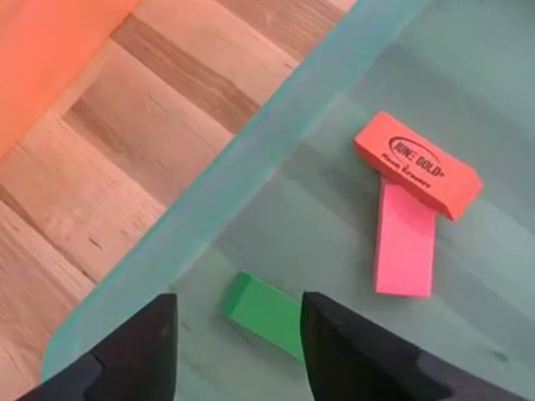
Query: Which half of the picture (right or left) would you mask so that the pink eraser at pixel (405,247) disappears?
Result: Right.
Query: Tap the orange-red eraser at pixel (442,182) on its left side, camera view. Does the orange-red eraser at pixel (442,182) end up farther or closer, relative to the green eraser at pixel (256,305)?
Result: Farther.
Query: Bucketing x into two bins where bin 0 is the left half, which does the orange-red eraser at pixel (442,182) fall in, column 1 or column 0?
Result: Column 1.
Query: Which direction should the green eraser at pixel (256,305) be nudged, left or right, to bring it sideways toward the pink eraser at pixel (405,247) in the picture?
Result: Right.
